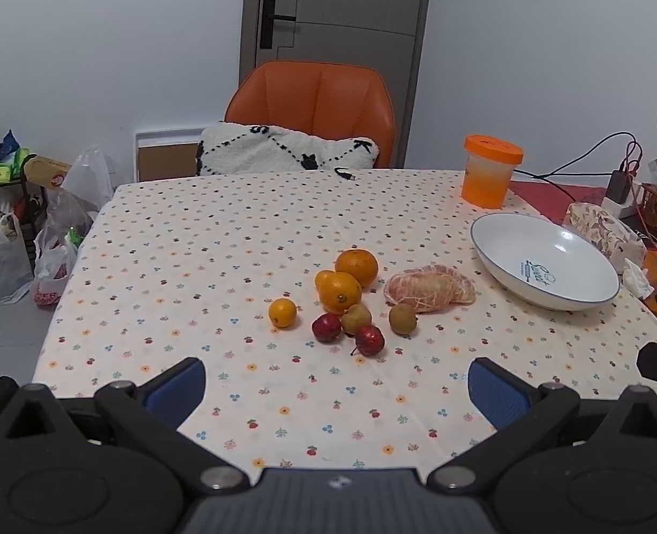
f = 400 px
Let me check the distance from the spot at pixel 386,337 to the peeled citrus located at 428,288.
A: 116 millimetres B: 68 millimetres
B
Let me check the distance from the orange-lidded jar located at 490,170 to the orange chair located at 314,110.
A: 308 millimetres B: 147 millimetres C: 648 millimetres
C
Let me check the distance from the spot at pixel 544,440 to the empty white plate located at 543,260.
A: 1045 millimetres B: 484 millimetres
B
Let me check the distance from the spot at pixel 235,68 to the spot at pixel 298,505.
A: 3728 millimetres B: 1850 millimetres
B
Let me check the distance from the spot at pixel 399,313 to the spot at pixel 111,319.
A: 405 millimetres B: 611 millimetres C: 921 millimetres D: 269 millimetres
D
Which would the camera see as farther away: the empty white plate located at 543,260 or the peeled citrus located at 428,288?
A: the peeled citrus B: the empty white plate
B
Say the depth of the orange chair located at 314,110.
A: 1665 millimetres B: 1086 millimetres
B
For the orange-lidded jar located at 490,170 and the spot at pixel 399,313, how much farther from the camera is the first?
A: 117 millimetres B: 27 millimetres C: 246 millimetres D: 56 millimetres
C
